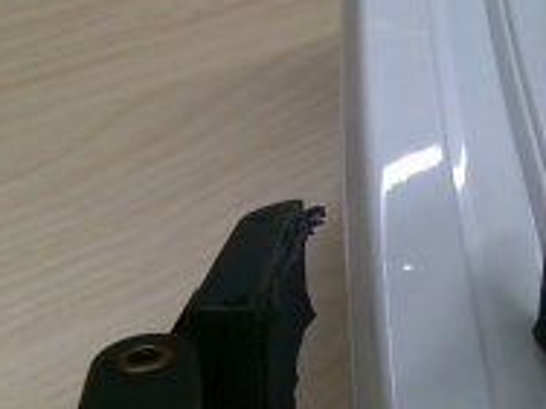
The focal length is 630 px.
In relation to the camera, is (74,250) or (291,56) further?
(291,56)

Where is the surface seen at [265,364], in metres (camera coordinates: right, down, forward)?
(-0.001, 0.019, 0.077)

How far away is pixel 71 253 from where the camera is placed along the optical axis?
0.836ft

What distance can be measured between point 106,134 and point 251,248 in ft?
0.697

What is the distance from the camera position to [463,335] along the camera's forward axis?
0.296ft

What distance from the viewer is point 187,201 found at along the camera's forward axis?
10.74 inches

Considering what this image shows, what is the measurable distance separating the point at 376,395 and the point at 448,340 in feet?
0.045

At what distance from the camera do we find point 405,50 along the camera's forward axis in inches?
5.19

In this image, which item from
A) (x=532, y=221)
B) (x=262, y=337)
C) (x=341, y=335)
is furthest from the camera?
(x=341, y=335)

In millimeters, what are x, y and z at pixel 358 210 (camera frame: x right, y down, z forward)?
(14, 1, 103)

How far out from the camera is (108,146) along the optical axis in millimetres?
287

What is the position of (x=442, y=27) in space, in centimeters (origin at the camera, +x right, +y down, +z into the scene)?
(4.0, -4.2, 14.4)

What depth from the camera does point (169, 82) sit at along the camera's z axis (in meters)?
0.313

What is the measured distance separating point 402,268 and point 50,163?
0.217m

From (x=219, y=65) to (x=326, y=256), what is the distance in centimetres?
11.9

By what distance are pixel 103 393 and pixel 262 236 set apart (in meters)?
0.035

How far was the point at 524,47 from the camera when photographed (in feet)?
0.475

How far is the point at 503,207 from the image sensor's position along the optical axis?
108 millimetres

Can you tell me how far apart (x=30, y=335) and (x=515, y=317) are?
7.42 inches

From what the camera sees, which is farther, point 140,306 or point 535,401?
point 140,306

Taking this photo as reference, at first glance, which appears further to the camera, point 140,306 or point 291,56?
point 291,56

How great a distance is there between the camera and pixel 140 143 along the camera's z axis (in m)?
0.289

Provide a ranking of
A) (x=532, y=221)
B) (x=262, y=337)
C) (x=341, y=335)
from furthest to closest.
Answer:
(x=341, y=335)
(x=532, y=221)
(x=262, y=337)
